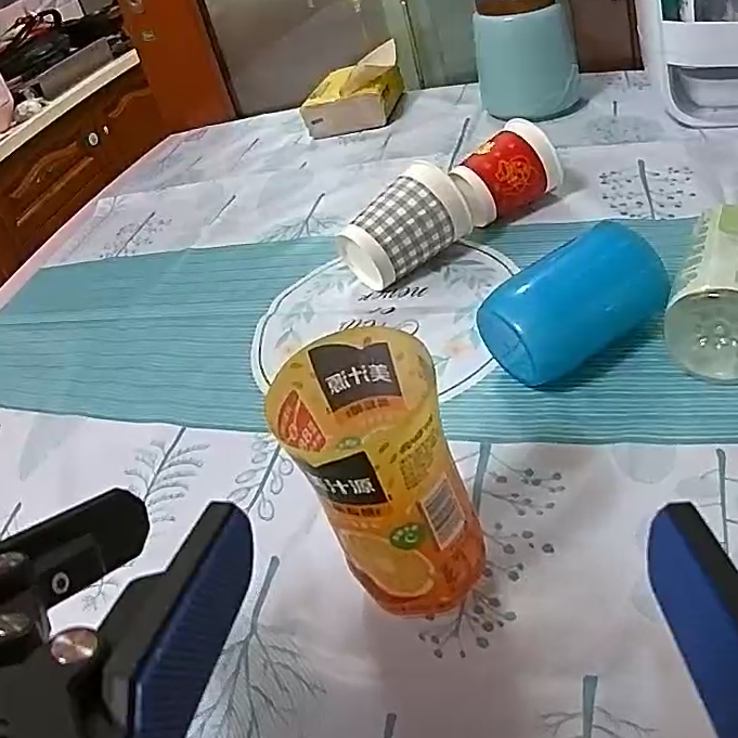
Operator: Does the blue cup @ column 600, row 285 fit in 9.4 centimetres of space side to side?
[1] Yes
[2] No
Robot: 1
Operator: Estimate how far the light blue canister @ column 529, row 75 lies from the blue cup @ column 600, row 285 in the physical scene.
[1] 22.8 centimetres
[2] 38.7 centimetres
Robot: 2
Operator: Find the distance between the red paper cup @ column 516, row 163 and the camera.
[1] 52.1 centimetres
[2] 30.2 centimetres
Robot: 1
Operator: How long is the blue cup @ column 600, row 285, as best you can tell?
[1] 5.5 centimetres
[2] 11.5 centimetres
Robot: 2
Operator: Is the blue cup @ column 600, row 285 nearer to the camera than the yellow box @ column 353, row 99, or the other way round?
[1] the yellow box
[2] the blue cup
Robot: 2
